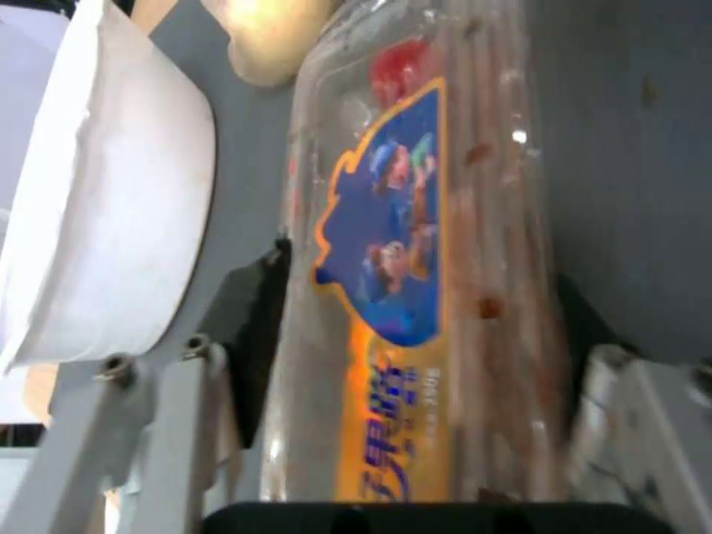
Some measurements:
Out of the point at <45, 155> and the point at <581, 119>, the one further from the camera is the point at <45, 155>.
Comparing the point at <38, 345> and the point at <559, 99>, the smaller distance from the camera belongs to the point at <559, 99>.
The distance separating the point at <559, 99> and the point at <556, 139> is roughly 1.1 cm.
